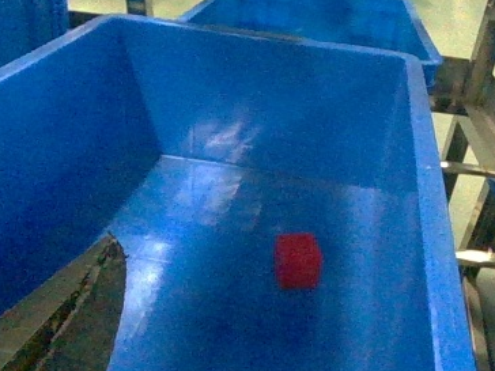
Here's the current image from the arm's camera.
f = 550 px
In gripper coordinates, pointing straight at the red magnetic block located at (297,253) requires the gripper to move down.
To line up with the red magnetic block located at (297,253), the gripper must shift left.
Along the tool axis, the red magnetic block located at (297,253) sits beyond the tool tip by 29.2cm.
